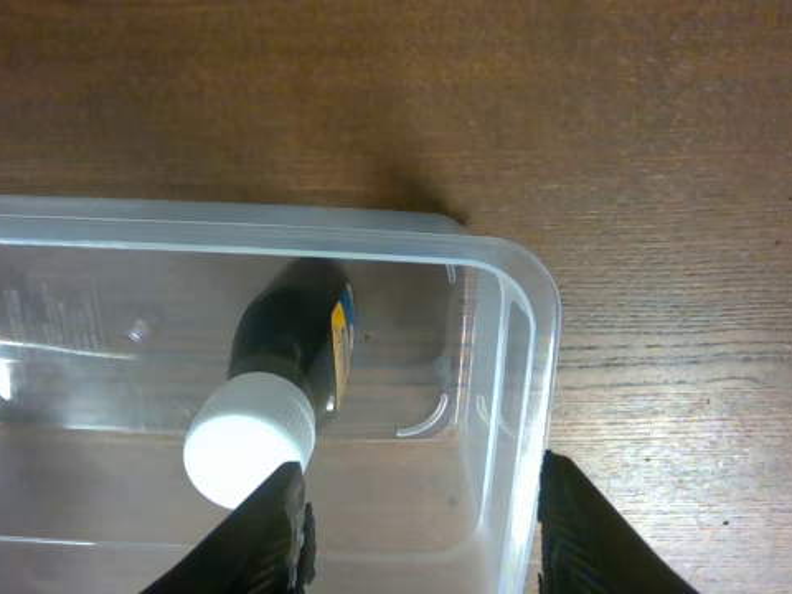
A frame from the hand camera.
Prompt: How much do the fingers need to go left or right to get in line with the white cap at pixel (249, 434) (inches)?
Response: Left by 1.5 in.

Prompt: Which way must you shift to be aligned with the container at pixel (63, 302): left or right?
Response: Left.

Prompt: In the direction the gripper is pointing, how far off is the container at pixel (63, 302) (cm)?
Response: 14.7 cm.

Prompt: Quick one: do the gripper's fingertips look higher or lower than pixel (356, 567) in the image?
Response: Higher.

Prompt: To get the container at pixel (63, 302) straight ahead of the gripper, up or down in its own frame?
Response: Down.

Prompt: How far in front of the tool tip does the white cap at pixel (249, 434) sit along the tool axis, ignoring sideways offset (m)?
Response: 0.035 m.

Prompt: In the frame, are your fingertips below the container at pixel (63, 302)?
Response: Yes.

